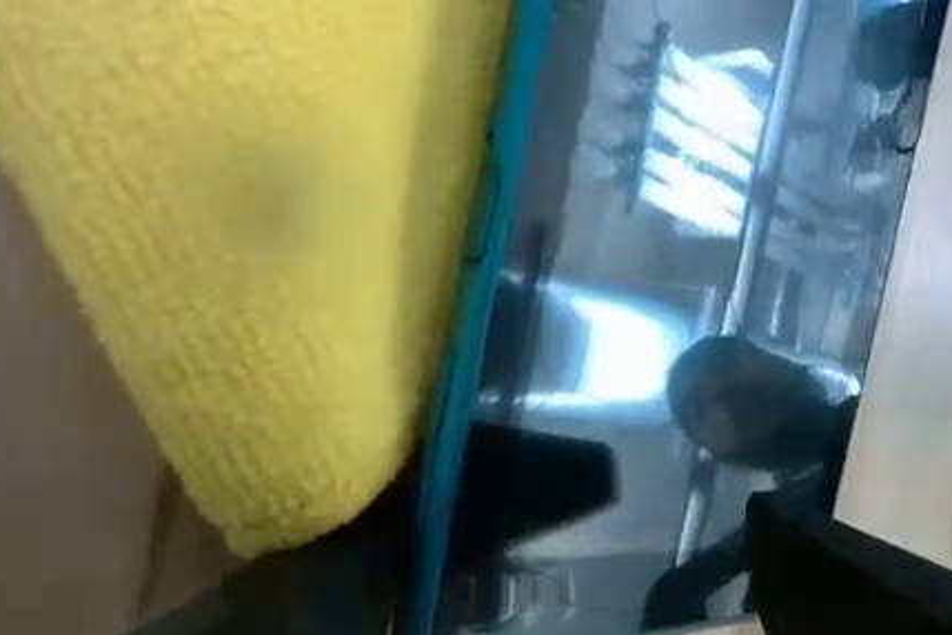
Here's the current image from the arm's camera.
In the gripper's camera frame, the direction toward the bright yellow soft microfiber cloth at pixel (x=218, y=247) is up.
Centering the tool tip on the bright yellow soft microfiber cloth at pixel (x=218, y=247) calls for a sideways translation of 42 millimetres left.
The bright yellow soft microfiber cloth at pixel (x=218, y=247) sits 80 millimetres from the camera.
